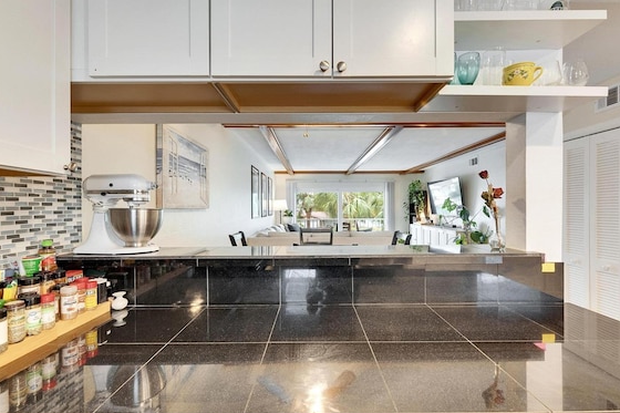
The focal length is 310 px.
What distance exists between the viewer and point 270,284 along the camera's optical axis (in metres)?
1.33

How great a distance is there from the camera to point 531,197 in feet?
4.45

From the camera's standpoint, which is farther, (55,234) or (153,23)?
(55,234)

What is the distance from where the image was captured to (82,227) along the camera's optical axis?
1.45m

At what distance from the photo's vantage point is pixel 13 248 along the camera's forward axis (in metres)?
1.13

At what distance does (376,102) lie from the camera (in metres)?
1.30

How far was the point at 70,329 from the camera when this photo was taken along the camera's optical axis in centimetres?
105

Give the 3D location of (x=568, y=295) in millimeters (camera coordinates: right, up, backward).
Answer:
(2617, -893, -3170)

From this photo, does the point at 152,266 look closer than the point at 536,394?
No

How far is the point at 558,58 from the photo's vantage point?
4.43 ft

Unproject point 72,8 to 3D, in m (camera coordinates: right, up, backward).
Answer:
(-0.79, 0.66, -1.04)

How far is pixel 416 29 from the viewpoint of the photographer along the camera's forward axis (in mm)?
998

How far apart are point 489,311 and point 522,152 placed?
713mm

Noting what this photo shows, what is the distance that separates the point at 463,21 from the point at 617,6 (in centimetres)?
132

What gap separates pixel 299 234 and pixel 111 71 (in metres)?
4.39

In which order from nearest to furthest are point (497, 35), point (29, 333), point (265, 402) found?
point (265, 402) < point (29, 333) < point (497, 35)

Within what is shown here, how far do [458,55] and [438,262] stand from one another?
0.88 meters

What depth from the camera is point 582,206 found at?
291 centimetres

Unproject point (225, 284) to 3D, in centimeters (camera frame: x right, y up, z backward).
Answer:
(-35, -32, -133)

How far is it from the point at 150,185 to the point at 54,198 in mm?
378

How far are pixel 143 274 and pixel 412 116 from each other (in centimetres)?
135

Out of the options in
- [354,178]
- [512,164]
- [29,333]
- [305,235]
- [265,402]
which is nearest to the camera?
[265,402]

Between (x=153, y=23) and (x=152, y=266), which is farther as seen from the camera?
(x=152, y=266)
